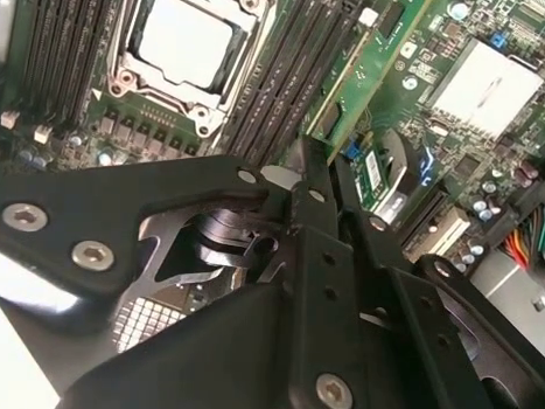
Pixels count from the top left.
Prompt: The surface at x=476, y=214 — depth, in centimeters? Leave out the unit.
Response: 29.7

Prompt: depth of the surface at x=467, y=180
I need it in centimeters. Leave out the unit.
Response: 28.8

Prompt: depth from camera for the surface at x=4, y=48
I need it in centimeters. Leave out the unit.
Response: 26.5

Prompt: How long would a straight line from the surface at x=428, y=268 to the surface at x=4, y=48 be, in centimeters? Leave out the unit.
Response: 26.5

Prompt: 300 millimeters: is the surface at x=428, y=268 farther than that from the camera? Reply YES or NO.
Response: NO

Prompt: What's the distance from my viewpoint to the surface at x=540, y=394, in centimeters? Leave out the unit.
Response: 9.1

